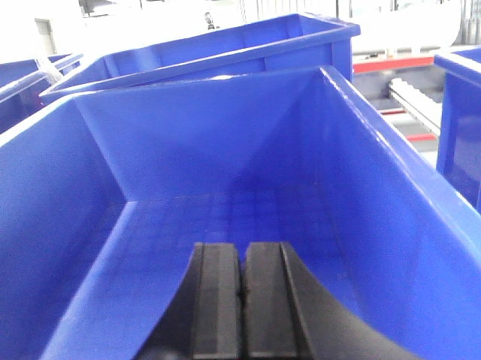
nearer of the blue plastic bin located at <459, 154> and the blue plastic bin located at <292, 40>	blue plastic bin located at <459, 154>
